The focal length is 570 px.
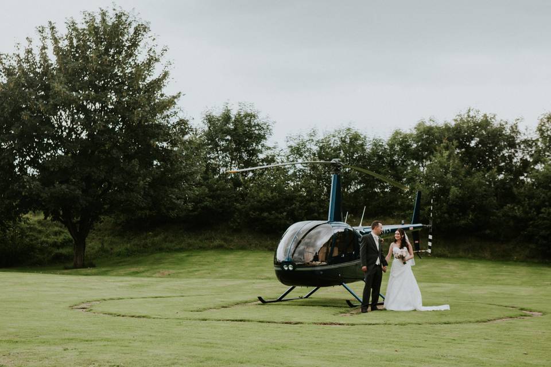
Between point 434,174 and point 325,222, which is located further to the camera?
point 434,174

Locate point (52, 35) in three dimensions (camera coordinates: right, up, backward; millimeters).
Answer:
(-15033, 10003, -38469)

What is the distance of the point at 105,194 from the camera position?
126 ft

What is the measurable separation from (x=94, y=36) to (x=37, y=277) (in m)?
18.7

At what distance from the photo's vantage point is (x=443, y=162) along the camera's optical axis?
150 feet

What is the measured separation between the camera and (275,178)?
51219mm

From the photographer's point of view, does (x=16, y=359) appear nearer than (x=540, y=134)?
Yes

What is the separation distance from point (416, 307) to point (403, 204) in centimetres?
3561

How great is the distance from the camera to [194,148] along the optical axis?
43.9m

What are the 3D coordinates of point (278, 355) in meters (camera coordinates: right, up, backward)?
(0.04, -2.44, -8.06)

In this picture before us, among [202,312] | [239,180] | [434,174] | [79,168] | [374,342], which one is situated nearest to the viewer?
[374,342]

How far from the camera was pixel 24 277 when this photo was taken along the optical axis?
2616cm

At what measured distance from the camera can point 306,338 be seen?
9.98 metres

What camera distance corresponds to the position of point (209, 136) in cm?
5528

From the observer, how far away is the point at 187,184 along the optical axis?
140 feet

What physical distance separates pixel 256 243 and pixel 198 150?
9.96m

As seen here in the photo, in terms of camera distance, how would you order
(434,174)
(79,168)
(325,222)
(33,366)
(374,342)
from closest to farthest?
1. (33,366)
2. (374,342)
3. (325,222)
4. (79,168)
5. (434,174)

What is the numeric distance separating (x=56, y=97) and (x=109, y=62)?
4282 mm

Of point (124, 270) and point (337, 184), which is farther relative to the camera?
point (124, 270)

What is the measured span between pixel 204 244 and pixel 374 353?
4147 centimetres

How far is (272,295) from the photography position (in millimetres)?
20109

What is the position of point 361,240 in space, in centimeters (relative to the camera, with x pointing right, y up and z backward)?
(240, -159, -1587)

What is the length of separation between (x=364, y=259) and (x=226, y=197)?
37.0 metres
